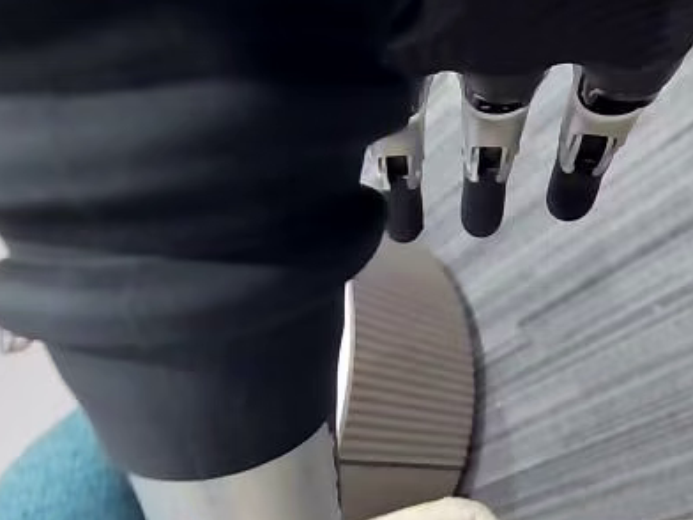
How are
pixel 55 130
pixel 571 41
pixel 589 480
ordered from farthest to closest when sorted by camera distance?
pixel 589 480, pixel 571 41, pixel 55 130

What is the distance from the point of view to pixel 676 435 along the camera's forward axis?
1.708 feet

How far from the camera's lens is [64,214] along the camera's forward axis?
5.4 cm

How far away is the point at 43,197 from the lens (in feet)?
0.173

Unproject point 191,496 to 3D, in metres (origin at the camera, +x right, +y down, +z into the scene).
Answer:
(-0.019, 0.028, 0.063)

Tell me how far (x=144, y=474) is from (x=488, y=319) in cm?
73.0

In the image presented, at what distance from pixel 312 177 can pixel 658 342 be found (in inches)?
24.95

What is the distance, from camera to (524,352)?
2.278 ft

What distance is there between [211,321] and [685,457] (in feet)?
2.023

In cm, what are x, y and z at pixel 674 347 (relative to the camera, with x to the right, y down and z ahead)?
(36.5, 9.5, 55.3)

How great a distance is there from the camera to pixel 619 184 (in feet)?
2.205

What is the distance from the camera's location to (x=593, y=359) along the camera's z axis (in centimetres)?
61.9

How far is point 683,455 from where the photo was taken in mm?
509

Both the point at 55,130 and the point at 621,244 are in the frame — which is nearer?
the point at 55,130

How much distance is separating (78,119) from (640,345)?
65.4cm

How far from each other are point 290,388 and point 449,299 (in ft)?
2.556

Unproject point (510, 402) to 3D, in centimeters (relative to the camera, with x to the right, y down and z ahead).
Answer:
(22.1, 19.1, 68.3)

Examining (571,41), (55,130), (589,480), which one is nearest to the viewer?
(55,130)

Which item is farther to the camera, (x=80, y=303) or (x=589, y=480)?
(x=589, y=480)

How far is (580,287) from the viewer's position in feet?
2.185

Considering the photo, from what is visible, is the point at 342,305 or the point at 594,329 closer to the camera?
the point at 342,305

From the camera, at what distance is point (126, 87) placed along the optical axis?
49 millimetres

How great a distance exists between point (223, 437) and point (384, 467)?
647 mm
